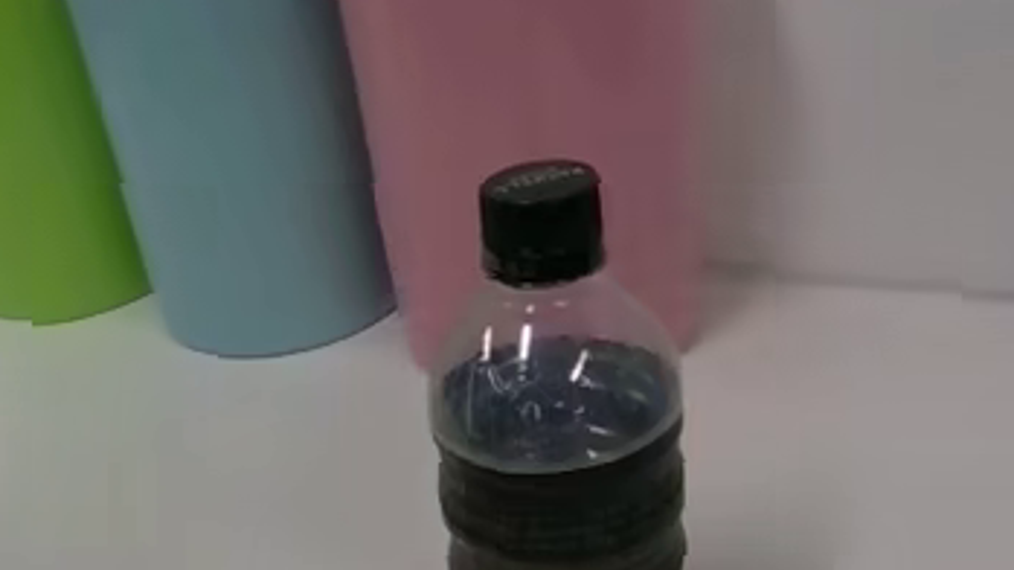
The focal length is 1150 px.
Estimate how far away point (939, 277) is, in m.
0.558
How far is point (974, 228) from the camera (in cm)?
53.9
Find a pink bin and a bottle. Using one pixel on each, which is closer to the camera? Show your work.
Pink bin: pixel (466, 24), depth ~ 45.0 cm
Bottle: pixel (559, 431), depth ~ 28.5 cm
Comparison: 28.5 < 45.0
Answer: bottle
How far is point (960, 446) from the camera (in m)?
0.452
